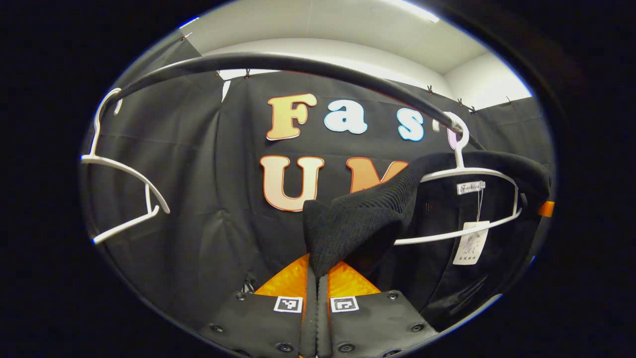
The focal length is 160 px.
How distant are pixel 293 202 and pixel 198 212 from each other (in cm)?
51.4

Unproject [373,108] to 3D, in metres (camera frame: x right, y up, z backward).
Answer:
(0.338, 0.495, -0.812)

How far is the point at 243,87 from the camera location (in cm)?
85.5

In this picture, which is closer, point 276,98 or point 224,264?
point 224,264

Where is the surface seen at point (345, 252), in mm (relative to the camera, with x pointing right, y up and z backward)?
(22, -63, -111)

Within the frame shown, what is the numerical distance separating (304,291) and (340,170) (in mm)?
740

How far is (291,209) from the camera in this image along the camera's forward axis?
2.625 ft

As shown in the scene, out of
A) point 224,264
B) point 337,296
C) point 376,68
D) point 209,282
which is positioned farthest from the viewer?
point 376,68

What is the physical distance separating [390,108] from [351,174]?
0.536m

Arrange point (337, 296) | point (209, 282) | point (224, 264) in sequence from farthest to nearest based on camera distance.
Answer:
1. point (224, 264)
2. point (209, 282)
3. point (337, 296)

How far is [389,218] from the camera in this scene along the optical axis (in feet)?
0.420

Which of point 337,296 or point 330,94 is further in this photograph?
point 330,94

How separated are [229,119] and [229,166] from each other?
0.349m

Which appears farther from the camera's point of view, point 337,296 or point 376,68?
point 376,68

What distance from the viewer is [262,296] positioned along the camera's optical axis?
0.198ft

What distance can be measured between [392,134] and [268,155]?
2.290 feet

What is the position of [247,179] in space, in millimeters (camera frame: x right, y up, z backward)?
(-396, 11, -839)

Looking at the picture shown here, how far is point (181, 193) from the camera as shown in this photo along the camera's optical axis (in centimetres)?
53.2

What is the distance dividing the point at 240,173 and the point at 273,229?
15.79 inches

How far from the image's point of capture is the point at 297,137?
814mm

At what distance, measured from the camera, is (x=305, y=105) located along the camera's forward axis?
0.840 metres

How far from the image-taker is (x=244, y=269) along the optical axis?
2.593 feet

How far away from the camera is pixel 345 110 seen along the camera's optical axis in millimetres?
829
